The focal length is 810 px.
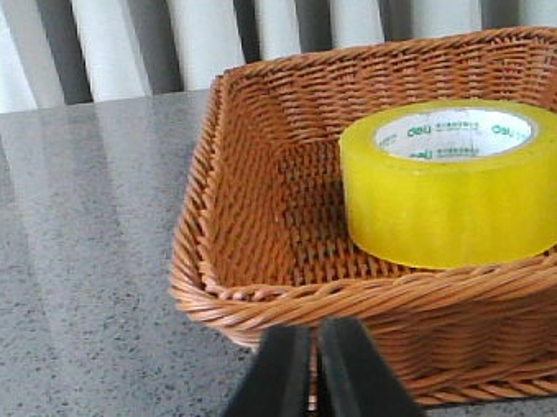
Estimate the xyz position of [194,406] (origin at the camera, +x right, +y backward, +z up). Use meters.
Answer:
(-0.031, -0.313, -0.075)

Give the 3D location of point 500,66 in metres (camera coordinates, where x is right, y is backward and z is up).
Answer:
(0.148, -0.529, 0.095)

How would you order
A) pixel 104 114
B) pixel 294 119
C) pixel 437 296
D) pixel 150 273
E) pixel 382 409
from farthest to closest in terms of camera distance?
pixel 104 114 > pixel 294 119 > pixel 150 273 > pixel 437 296 > pixel 382 409

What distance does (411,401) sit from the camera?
9.0cm

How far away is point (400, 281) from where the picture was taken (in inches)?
9.63

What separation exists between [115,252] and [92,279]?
3.0 centimetres

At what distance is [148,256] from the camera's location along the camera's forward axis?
436 millimetres

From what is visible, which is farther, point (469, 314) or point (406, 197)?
point (406, 197)

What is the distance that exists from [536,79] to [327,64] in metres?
0.137

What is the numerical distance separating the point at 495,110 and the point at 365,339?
0.323 m

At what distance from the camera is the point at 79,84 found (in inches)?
30.07

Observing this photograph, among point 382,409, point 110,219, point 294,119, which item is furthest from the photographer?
point 294,119

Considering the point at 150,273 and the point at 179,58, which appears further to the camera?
the point at 179,58

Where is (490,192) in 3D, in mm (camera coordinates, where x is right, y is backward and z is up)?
(89, -336, 7)

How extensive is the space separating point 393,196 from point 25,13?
47.5cm

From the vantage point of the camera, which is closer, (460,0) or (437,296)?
(437,296)

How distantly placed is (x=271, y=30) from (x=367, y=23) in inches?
3.44

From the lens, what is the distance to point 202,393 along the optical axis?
0.319m

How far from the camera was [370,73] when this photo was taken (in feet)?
1.740

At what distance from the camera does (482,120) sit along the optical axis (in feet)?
1.351

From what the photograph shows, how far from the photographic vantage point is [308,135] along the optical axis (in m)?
0.536

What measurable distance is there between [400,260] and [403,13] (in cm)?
43.6

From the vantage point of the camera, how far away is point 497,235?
13.57 inches
